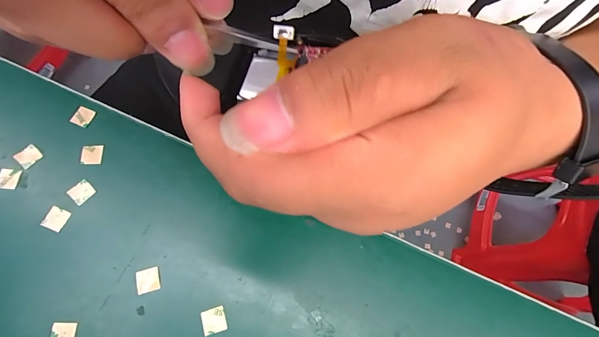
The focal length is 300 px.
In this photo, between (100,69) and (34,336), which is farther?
(100,69)

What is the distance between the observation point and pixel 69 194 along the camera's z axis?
22.6cm

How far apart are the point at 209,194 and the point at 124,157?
7.6 cm

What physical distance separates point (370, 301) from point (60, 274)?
0.221 m

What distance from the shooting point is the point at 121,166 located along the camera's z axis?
238 mm

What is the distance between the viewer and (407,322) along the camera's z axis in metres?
0.214

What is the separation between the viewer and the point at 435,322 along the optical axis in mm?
215

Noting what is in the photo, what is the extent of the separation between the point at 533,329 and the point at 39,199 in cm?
37.3

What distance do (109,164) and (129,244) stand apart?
0.067 metres

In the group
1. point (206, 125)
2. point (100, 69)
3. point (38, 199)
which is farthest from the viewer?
point (100, 69)

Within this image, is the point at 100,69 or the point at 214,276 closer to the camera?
the point at 214,276

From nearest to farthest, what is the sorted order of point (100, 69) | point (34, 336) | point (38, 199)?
1. point (34, 336)
2. point (38, 199)
3. point (100, 69)

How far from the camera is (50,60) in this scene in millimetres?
970

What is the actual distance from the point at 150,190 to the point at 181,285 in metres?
0.076

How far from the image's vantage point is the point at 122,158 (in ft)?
0.789

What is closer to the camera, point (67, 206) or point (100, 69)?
point (67, 206)

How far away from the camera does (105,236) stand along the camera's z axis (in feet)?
0.729

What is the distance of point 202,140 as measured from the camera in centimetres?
9.3

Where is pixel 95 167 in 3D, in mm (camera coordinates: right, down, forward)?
(-159, 0, 236)

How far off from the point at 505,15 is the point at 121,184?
269 mm

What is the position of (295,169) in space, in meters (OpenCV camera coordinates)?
(-0.001, 0.000, 0.081)

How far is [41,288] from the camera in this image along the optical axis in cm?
21.3

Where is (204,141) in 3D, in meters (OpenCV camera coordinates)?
(-0.029, -0.008, 0.092)
